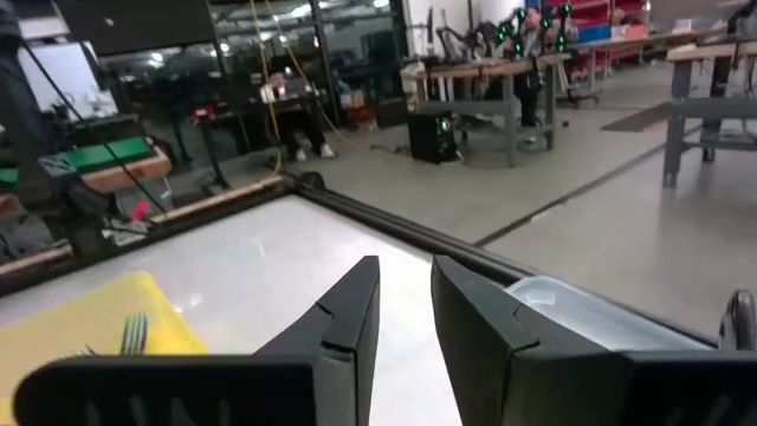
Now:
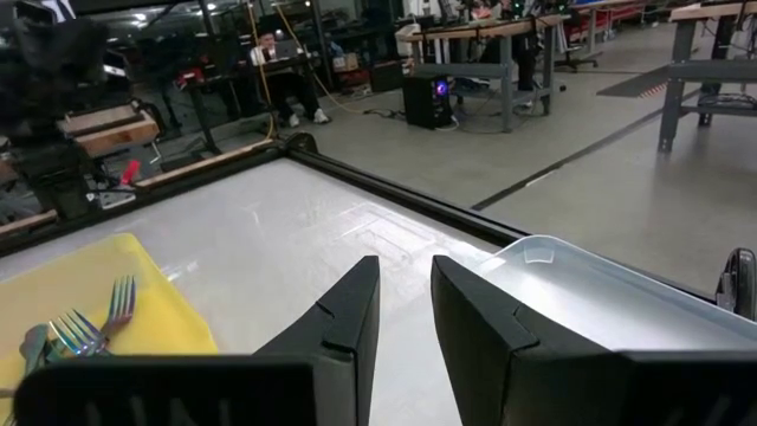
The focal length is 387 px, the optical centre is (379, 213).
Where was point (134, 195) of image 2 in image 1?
[147, 231]
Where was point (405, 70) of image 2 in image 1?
[410, 107]
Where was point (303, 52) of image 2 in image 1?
[311, 90]
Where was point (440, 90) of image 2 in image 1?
[445, 126]
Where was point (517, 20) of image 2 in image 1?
[518, 60]
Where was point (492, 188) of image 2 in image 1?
[497, 222]
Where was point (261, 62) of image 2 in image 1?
[271, 99]
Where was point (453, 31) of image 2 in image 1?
[457, 70]
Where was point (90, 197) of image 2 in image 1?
[105, 233]
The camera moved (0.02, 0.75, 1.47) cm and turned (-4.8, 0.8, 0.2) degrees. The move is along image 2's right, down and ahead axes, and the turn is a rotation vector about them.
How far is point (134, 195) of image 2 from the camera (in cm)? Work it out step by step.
Match in image 1: (147, 231)
Lens distortion: small
With the camera's turn undone = (147, 231) rotated by (4.8, -0.8, -0.2) degrees = (140, 199)
Shift in x = 140 - 134 = 6 px, too small to triangulate
Depth by eye ≈ 66.5 cm
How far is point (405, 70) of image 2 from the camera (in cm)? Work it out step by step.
Match in image 1: (410, 107)
Lens distortion: small
With the camera's turn undone = (410, 107) rotated by (4.8, -0.8, -0.2) degrees = (405, 71)
Shift in y = 71 - 70 = 1 px, too small to triangulate
Depth by eye ≈ 373.8 cm
